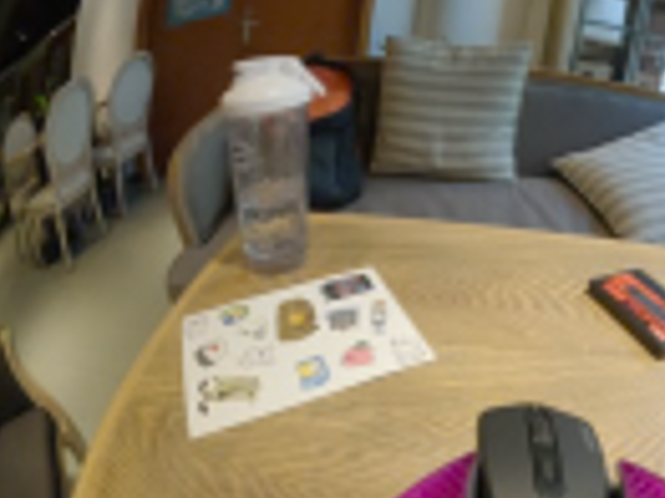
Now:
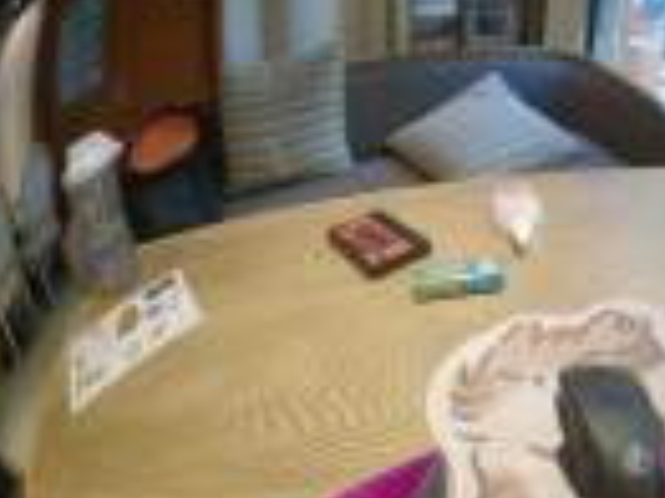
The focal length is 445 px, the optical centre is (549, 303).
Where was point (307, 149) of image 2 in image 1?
[471, 149]
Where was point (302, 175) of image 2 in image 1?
[460, 174]
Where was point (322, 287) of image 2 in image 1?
[599, 352]
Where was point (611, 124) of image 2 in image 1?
out of view
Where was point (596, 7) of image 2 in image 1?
out of view
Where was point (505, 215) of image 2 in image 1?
out of view
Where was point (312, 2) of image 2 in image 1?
out of view
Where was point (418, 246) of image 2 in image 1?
out of view
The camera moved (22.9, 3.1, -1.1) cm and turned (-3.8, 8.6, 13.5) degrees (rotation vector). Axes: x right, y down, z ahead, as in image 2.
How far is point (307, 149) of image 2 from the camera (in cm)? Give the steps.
Same point in image 1: (471, 149)
Lens distortion: too large to triangulate
Estimated depth: about 115.1 cm
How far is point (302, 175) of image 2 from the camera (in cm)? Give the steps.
Same point in image 1: (460, 174)
Lens distortion: too large to triangulate
Estimated depth: about 117.3 cm
